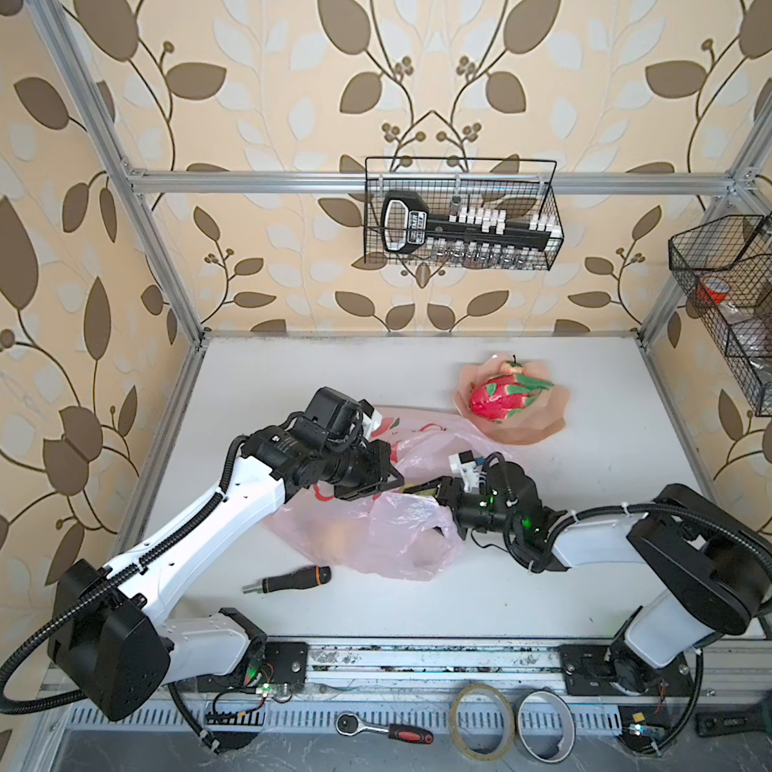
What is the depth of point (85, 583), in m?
0.41
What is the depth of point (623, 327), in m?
1.25
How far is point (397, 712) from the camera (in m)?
0.72
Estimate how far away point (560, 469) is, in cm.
98.6
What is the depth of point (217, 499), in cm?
49.3
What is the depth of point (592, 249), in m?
1.07
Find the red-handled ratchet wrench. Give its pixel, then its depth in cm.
(347, 724), 69.5 cm
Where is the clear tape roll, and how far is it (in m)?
(507, 706), 0.684 m
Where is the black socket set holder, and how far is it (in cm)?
(409, 224), 85.6 cm
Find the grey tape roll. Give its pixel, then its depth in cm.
(567, 716), 71.5 cm
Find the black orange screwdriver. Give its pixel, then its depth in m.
(316, 575), 0.819 m
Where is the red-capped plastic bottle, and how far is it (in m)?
(756, 313), 0.840 m
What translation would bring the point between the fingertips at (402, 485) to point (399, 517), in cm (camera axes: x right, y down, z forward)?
-0.5, 3.6, -5.4
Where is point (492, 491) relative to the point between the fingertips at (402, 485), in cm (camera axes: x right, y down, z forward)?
13.1, -0.5, -6.4
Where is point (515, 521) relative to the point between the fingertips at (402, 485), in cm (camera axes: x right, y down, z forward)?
16.5, 4.0, -6.2
